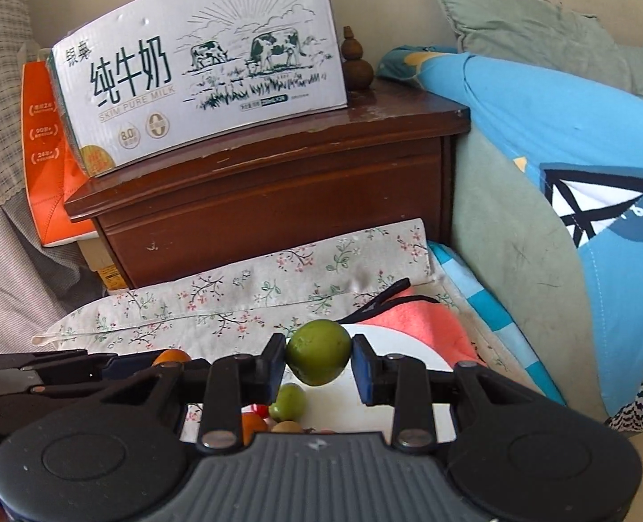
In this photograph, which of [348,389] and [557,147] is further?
[348,389]

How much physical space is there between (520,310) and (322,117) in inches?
11.63

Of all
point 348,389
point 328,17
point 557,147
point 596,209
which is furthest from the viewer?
point 328,17

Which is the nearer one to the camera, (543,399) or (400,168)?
(543,399)

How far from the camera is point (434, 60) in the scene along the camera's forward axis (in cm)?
37.2

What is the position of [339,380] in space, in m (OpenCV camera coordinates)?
(0.015, 0.101, 0.268)

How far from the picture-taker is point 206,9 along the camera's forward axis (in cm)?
27.3

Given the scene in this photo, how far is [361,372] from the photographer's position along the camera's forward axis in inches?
4.43

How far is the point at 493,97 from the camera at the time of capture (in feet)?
0.858

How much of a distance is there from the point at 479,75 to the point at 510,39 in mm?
313

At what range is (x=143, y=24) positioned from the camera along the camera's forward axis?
0.267 m

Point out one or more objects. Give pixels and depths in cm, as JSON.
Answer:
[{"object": "green fruit", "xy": [319, 352], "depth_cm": 13.2}]

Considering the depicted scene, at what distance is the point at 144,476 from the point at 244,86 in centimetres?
37.8

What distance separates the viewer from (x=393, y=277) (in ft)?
1.266

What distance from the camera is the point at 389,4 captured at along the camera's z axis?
541 millimetres

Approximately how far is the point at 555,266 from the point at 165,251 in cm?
42.0

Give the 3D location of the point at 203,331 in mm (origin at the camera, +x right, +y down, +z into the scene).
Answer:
(-133, 80, 356)

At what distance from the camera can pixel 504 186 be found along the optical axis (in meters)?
0.288
